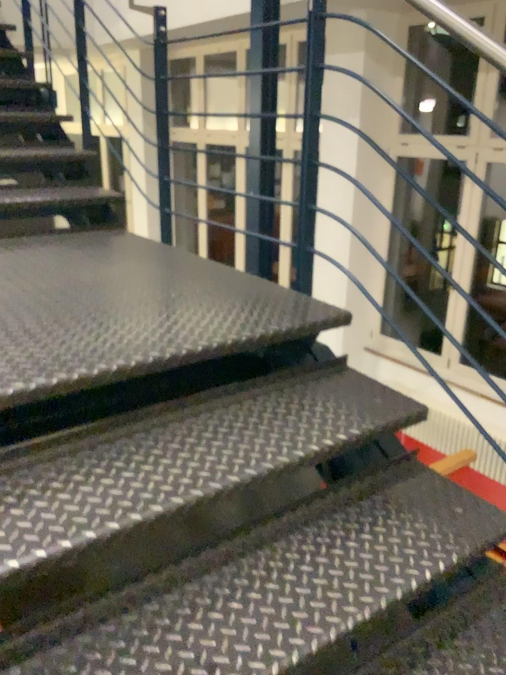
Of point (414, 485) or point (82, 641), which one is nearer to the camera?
point (82, 641)

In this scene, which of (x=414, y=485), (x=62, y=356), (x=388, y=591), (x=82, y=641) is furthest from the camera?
(x=414, y=485)

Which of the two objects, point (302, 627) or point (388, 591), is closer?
point (302, 627)

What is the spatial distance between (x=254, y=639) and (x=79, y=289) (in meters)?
1.22

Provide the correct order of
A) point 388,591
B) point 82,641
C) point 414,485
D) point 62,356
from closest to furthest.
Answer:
1. point 82,641
2. point 388,591
3. point 62,356
4. point 414,485

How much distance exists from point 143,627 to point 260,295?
1.04m

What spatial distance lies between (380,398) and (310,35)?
1093 mm

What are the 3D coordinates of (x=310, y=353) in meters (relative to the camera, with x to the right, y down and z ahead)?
(0.17, 0.05, 1.80)

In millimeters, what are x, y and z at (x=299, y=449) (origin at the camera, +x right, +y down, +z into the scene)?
(107, 256, 1388)

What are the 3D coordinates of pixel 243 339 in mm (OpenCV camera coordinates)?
(-24, 6, 1561)

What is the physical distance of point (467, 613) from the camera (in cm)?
136

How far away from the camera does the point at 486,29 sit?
4239 millimetres

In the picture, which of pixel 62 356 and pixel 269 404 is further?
pixel 269 404

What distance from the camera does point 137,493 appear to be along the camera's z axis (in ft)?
3.85

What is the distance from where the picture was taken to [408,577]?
1237 millimetres

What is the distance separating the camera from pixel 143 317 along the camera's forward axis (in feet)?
5.43

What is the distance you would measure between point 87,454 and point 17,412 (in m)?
0.30

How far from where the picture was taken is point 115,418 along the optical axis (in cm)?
154

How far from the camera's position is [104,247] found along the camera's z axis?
2.53m

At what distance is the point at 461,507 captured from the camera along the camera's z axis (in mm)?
1454

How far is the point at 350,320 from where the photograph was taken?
1.83 meters

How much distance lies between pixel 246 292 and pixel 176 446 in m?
0.68

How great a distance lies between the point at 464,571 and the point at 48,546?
3.26ft
